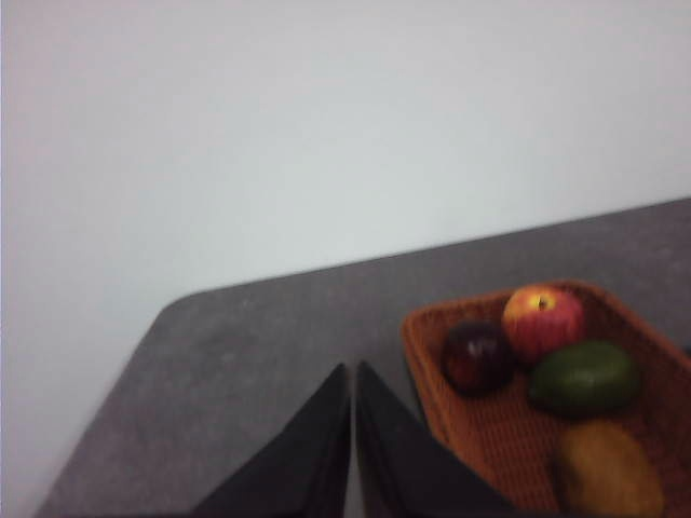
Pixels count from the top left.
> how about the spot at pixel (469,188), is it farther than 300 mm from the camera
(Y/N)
Y.
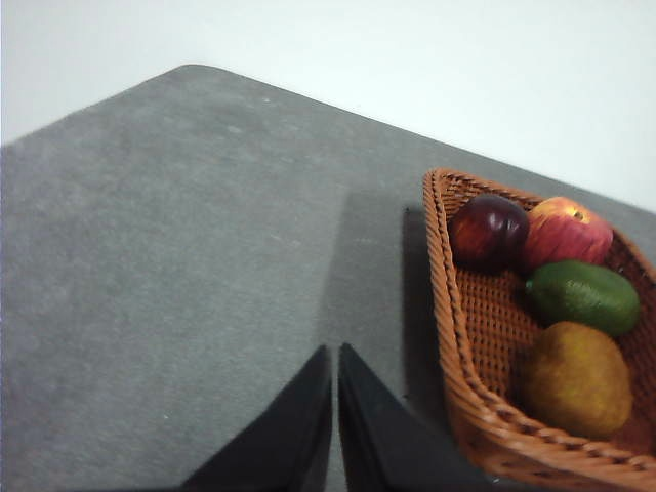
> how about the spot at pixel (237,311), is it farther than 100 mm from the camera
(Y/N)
Y.
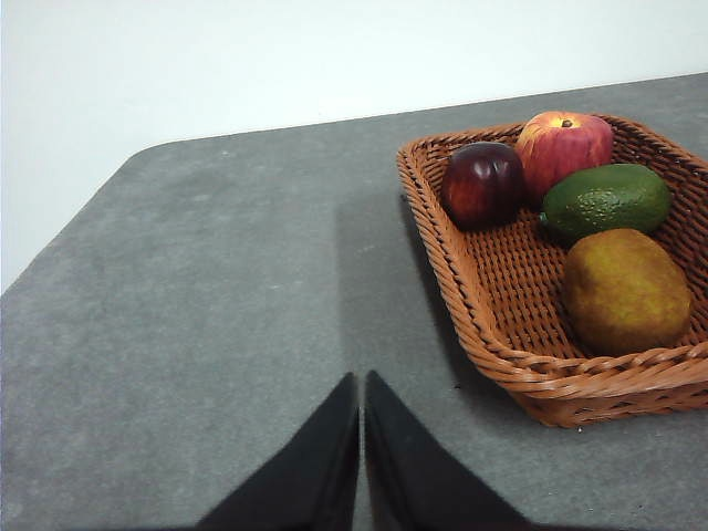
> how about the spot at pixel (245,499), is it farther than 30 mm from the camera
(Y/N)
Y.
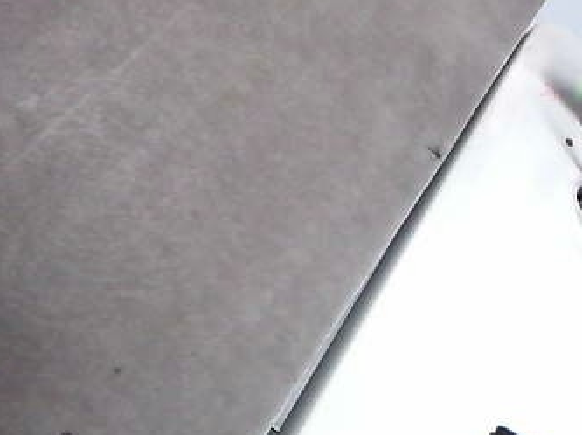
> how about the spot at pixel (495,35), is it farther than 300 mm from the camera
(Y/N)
Y.
